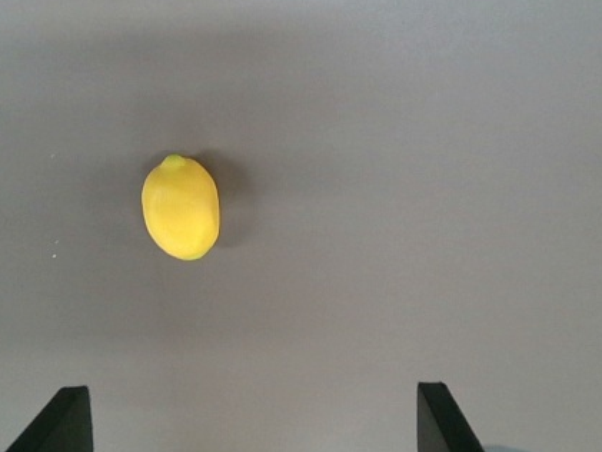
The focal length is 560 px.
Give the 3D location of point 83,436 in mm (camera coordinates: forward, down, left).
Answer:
(148, 56, 58)

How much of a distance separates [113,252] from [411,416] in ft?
1.122

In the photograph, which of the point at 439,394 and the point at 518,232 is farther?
the point at 518,232

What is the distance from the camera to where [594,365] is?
0.554 metres

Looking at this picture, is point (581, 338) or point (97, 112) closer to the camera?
point (97, 112)

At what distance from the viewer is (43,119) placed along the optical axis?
46.7 cm

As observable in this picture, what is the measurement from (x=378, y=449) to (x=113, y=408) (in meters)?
0.282

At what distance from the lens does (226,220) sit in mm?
502

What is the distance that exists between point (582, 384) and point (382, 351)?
204 millimetres

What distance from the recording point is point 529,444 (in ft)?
1.947

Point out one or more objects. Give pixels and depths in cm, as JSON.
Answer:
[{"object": "yellow-orange lemon", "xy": [182, 208], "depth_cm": 43.6}]

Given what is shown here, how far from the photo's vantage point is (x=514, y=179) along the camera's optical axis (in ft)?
1.579

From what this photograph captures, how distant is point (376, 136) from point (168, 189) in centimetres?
17.9

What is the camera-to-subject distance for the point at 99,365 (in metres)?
0.566

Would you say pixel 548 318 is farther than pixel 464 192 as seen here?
Yes

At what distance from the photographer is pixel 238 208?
496 mm

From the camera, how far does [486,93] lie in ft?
1.486

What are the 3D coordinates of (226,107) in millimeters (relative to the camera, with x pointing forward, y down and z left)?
(461, -100, 63)
